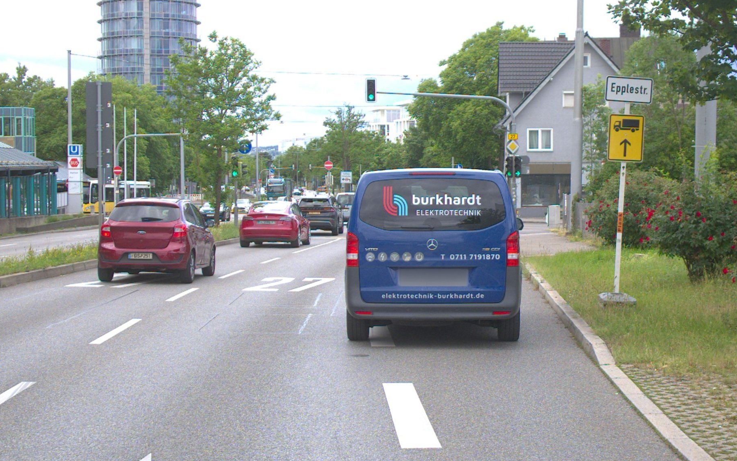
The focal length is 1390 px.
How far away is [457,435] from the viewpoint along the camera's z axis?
30.0ft

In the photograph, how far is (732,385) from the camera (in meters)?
11.2

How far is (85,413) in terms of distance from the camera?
9.86 m

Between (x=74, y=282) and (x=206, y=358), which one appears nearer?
(x=206, y=358)

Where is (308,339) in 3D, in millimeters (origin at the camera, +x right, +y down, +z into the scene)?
(-663, 1200, 15433)

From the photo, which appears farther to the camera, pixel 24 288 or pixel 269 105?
pixel 269 105

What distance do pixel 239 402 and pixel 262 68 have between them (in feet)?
137

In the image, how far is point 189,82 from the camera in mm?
50805

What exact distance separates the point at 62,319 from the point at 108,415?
298 inches

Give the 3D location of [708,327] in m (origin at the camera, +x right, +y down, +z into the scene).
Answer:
(3.49, 0.99, 14.25)

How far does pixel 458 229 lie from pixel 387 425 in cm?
461

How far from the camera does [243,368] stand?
41.5ft

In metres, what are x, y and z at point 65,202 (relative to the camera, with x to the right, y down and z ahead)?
(-17.02, -1.58, 78.17)

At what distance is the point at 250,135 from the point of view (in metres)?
49.4

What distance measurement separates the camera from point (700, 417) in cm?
970

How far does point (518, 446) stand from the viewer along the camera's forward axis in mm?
8736

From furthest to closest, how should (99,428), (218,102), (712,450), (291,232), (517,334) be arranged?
(218,102)
(291,232)
(517,334)
(99,428)
(712,450)

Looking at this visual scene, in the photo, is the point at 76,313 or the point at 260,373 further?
the point at 76,313

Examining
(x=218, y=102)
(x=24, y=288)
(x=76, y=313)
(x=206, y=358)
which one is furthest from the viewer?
(x=218, y=102)

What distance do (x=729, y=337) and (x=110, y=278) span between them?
1292cm

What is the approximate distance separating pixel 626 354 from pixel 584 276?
1069 cm

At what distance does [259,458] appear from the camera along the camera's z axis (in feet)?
27.5

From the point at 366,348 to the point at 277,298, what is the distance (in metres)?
6.73
